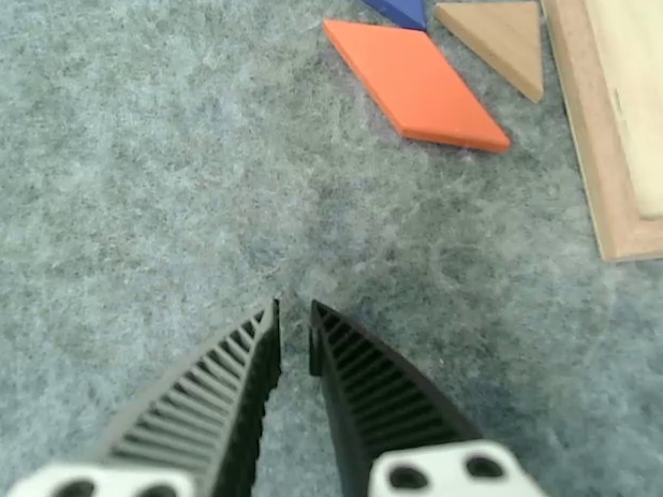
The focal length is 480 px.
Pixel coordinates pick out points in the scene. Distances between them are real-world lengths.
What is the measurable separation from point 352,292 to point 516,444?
6.2 centimetres

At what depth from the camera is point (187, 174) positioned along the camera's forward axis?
15.9 centimetres

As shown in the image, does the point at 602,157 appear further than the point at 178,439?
Yes

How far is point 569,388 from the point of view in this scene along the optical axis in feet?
0.448

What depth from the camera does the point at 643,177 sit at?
5.68 inches

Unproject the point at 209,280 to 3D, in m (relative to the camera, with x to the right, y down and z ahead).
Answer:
(-0.038, 0.010, 0.150)

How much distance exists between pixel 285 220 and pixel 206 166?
0.107ft

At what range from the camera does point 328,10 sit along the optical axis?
0.558 feet

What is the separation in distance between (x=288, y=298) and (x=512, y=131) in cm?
8.9

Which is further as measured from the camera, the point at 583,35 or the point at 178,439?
the point at 583,35

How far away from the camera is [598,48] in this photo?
15.6cm

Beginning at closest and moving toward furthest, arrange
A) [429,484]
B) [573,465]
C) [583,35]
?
[429,484] → [573,465] → [583,35]

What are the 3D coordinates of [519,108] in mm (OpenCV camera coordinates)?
(61, -45, 158)

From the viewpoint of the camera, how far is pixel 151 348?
146 mm

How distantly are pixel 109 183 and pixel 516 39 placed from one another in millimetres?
141

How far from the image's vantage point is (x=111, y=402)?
143 millimetres

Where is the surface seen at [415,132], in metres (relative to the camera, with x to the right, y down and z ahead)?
(0.026, -0.036, 0.152)

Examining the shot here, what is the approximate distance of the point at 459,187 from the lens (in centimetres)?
15.2

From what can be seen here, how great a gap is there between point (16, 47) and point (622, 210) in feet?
0.691

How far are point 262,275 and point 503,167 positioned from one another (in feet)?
0.271

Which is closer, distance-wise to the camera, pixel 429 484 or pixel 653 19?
pixel 429 484

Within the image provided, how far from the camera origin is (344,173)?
0.509 ft

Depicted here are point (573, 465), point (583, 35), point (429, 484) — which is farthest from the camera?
point (583, 35)
